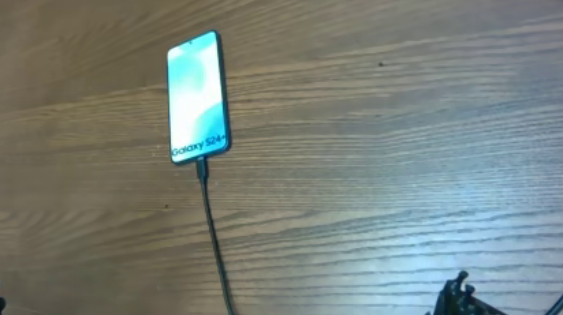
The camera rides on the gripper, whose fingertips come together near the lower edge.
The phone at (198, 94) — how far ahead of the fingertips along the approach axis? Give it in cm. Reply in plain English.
The axial distance from the jaws to the phone at (198, 94) is 42.6 centimetres.
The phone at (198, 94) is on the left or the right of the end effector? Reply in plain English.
The phone at (198, 94) is positioned to the gripper's left.
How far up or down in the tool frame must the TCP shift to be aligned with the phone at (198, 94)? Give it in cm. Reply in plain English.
The up/down offset of the phone at (198, 94) from the tool axis, in the tool frame, is 8.9 centimetres down.
